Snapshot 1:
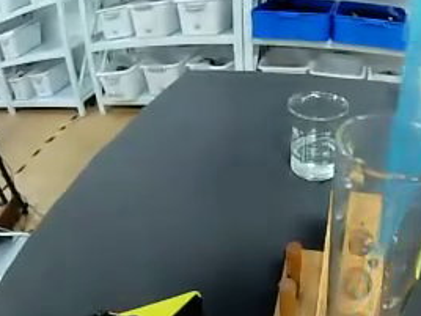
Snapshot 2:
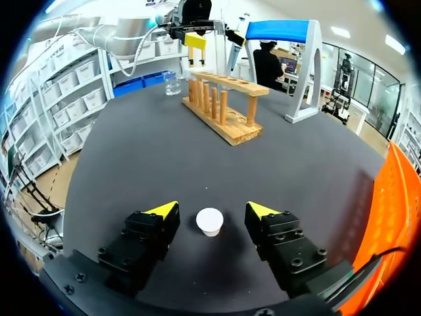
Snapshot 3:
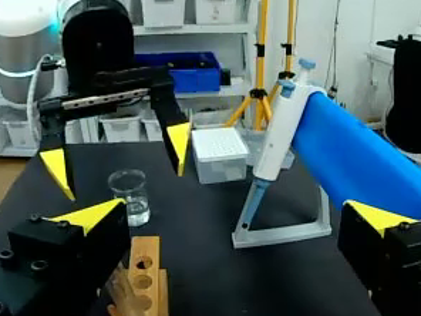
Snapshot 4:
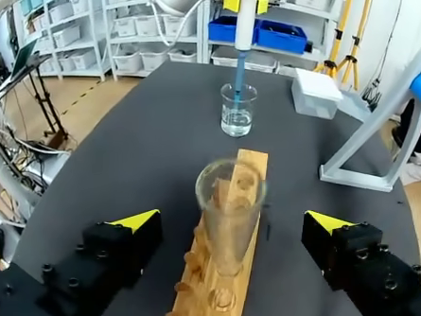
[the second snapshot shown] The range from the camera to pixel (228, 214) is 0.13 m.
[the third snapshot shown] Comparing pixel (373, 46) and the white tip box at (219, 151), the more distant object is pixel (373, 46).
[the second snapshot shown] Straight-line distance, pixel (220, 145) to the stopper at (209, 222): 0.14 m.
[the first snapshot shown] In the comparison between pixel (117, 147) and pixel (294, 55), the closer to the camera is pixel (117, 147).
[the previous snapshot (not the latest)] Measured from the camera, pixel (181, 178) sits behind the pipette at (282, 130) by 0.33 m.
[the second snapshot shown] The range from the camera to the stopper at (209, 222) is 0.10 m.
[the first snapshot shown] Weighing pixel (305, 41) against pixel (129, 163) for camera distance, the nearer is pixel (129, 163).
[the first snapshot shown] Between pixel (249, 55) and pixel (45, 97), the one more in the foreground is pixel (249, 55).
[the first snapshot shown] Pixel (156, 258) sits 0.30 m from the camera.
